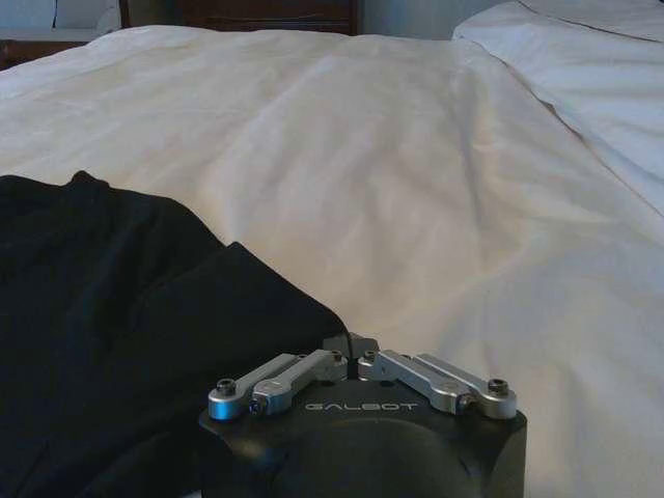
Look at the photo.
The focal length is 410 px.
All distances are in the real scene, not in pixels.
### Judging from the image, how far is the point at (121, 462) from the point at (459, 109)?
53.9 cm

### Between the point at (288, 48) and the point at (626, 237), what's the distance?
82.8 cm

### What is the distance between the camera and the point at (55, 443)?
18.3 cm

